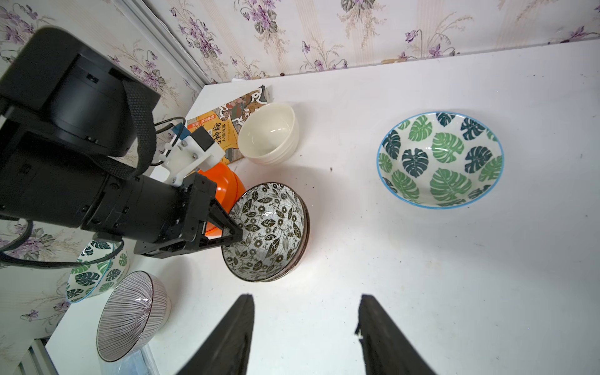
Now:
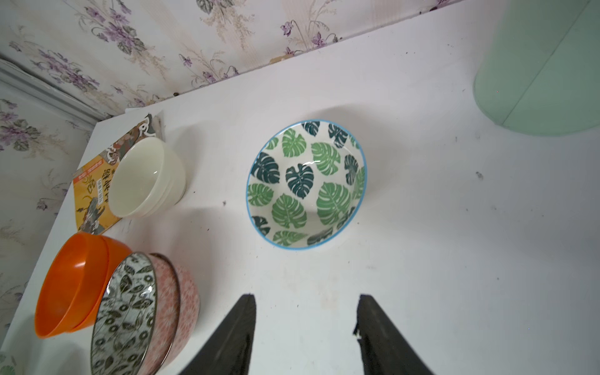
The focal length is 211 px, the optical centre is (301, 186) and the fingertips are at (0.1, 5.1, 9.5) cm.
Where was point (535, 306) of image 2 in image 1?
out of view
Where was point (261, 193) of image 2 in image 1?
[386, 162]
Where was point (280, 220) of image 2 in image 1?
[398, 189]
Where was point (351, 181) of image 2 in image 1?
[473, 170]
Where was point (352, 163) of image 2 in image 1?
[482, 154]
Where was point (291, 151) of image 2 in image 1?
[415, 135]
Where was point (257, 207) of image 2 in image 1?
[384, 172]
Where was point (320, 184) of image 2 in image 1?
[434, 169]
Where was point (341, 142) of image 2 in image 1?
[473, 135]
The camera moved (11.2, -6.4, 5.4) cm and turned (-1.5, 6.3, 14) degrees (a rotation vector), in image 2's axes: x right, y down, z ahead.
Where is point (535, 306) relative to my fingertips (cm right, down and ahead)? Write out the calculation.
Match in image 1: out of view, so can't triangulate
Estimated depth ≈ 15.2 cm
Right of the camera ≈ 16.9 cm
Down from the camera ≈ 8.1 cm
From the fingertips = (right, down, depth) - fingertips = (16.9, 8.1, 15.2) - (0.1, 5.1, 9.5) = (16.8, 3.0, 5.7) cm
Between the fingers? no
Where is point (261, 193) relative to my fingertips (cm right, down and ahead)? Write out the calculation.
Match in image 1: (386, 162)
Lens distortion: small
Corrected for the turn = (386, 162) rotated by (1.5, -6.3, -14) degrees = (352, 141)
Parallax in x = 352 - 261 = 91 px
Pixels from centre = 352 - 301 = 51 px
Depth = (focal length · move right - pixels from centre · move ahead) / parallax = (211 · 11.2 - 51 · 5.4) / 91 = (2363.2 - 275.4) / 91 = 2087.8 / 91 = 22.9 cm
Right of the camera = (x - centre x) · depth / focal length = (261 - 301) · 22.9 / 211 = -4.3 cm
Down from the camera = (y - centre y) · depth / focal length = (193 - 186) · 22.9 / 211 = 0.8 cm
From the fingertips = (right, down, depth) - fingertips = (-4.3, 0.8, 22.9) - (0.1, 5.1, 9.5) = (-4.4, -4.3, 13.4) cm
Between the fingers? no
